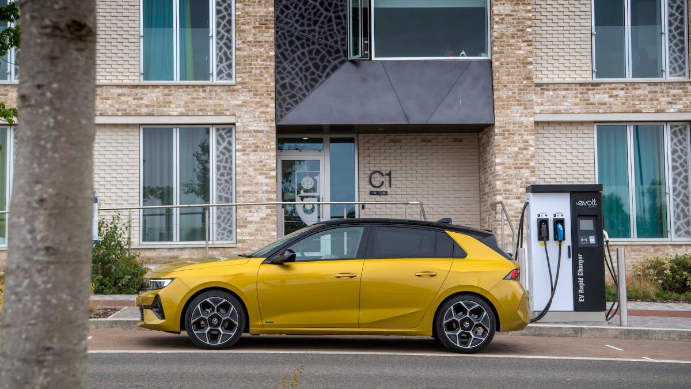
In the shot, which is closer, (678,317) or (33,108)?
(33,108)

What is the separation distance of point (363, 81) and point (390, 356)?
9.11 metres

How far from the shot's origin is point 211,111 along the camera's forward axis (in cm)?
1717

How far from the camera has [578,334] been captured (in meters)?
11.3

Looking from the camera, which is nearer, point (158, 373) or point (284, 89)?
point (158, 373)

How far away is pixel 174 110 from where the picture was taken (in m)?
17.1

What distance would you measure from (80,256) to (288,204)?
46.3 ft

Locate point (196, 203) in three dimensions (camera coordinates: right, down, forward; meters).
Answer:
(-3.18, 0.18, 17.27)

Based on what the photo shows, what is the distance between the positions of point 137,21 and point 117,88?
4.94ft

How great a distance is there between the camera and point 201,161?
56.9 ft

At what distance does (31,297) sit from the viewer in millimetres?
2564

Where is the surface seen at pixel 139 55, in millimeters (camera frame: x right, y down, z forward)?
(-4384, -2947, 17141)

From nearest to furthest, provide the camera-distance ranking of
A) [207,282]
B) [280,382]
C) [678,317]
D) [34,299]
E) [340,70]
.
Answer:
[34,299] < [280,382] < [207,282] < [678,317] < [340,70]

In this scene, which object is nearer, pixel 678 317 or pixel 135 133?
pixel 678 317

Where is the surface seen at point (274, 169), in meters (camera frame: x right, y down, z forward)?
(-1.52, -0.54, 17.25)

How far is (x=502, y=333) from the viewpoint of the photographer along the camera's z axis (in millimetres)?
11695

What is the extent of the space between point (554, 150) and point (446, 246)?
894 cm

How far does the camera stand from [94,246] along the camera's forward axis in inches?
604

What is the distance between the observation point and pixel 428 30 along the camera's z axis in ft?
58.1

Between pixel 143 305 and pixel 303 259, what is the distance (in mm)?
1935

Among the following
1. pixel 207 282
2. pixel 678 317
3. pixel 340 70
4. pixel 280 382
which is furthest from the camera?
pixel 340 70

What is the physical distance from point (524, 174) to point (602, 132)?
216 cm

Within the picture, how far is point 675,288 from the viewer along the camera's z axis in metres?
16.3
